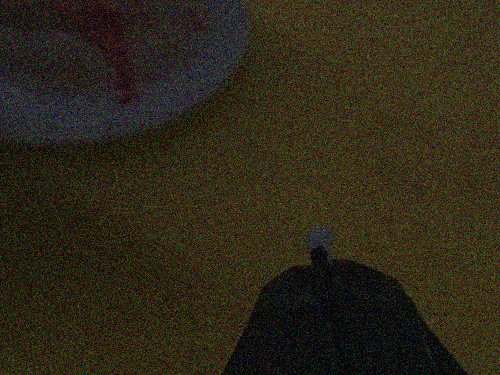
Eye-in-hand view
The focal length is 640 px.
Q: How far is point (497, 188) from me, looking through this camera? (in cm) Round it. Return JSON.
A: {"result_cm": 21}
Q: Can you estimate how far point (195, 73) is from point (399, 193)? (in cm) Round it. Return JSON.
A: {"result_cm": 8}
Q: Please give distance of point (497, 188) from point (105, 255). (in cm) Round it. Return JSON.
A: {"result_cm": 13}
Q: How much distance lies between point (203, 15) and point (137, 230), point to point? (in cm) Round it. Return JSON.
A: {"result_cm": 8}
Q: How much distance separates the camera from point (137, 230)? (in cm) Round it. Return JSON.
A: {"result_cm": 19}
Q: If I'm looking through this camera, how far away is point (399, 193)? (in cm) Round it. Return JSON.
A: {"result_cm": 20}
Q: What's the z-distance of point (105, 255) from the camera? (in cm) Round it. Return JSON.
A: {"result_cm": 18}
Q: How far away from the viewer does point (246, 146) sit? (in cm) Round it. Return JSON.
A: {"result_cm": 22}
